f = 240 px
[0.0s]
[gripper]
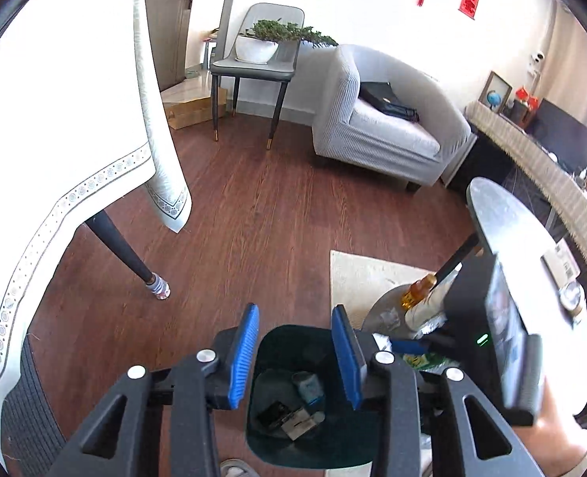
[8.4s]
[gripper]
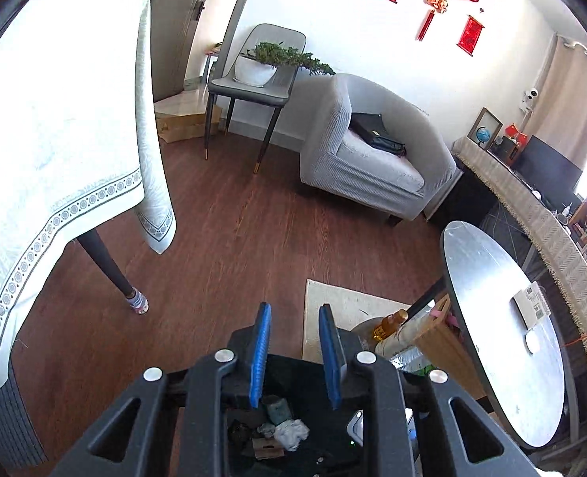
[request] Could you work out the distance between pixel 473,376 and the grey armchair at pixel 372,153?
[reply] 97.6 centimeters
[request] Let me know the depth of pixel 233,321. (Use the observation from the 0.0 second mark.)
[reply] 61.4 centimeters
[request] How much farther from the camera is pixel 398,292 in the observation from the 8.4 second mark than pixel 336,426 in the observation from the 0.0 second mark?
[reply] 56.2 centimeters
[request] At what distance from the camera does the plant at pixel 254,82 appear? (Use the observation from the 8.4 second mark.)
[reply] 106.1 centimeters
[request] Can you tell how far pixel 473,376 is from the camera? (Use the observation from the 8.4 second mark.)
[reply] 28.5 centimeters
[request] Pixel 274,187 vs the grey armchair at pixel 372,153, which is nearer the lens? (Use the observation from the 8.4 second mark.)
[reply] the grey armchair at pixel 372,153
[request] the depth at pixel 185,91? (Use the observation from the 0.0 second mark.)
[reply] 176.1 centimeters
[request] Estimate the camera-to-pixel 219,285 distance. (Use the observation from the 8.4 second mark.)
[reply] 73.5 centimeters
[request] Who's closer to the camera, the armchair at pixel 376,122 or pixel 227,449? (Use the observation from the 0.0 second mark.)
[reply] pixel 227,449
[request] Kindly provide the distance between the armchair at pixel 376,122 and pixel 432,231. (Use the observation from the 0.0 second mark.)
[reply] 60.3 centimeters
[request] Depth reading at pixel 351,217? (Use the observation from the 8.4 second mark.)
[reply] 127.1 centimeters
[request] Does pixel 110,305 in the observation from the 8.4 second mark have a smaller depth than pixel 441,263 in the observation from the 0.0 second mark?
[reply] yes
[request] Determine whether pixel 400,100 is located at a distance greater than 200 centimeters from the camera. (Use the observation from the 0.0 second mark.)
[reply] no
